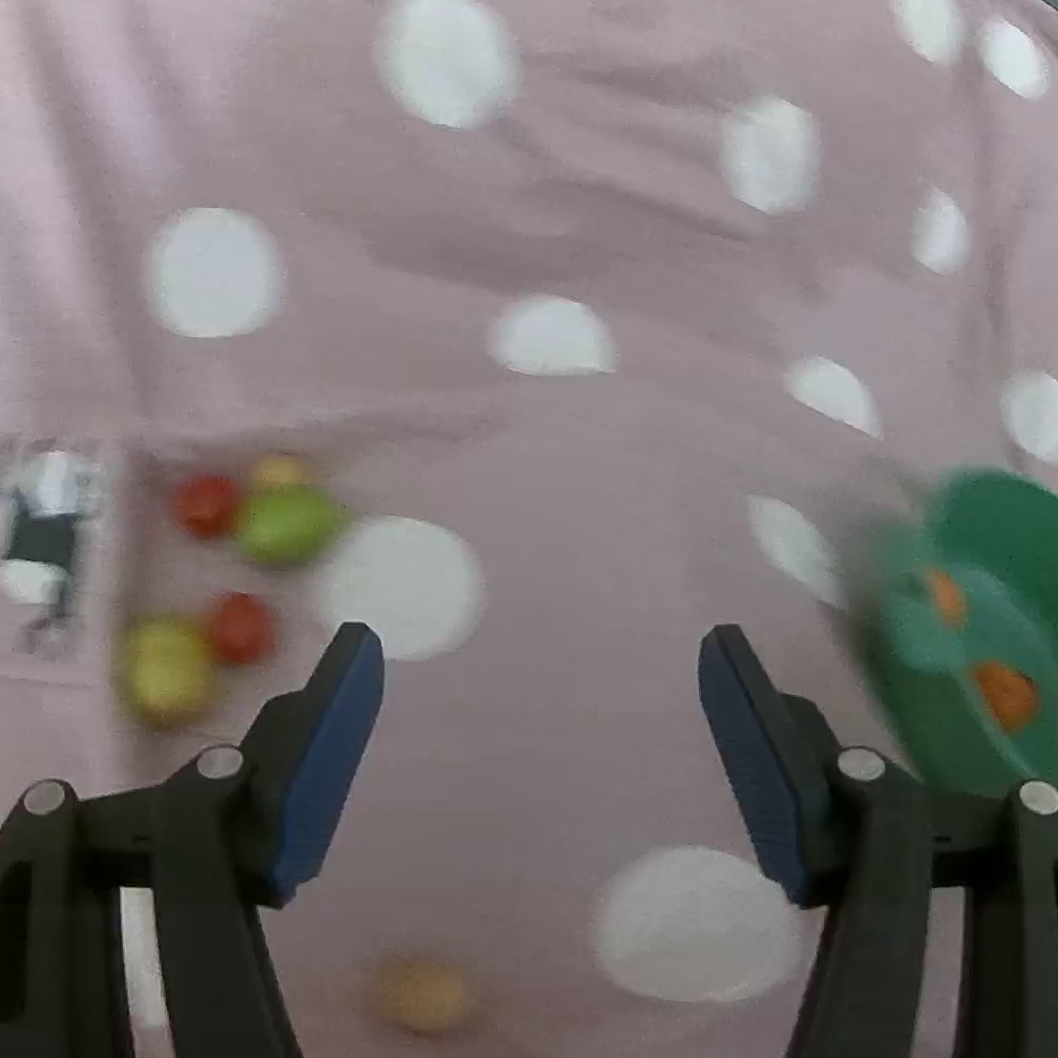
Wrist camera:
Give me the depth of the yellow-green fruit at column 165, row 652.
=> about 7.5 inches
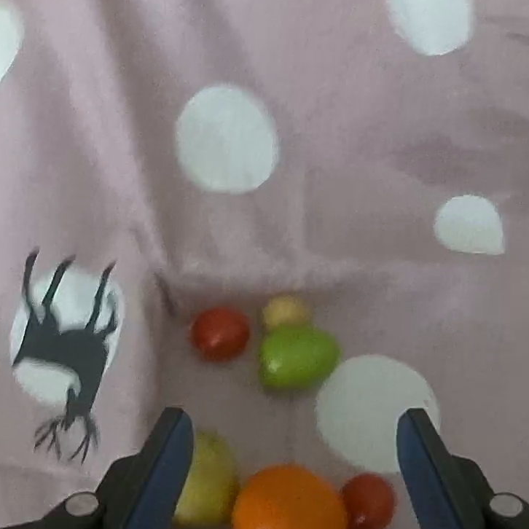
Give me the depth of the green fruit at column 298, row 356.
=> about 8.3 inches
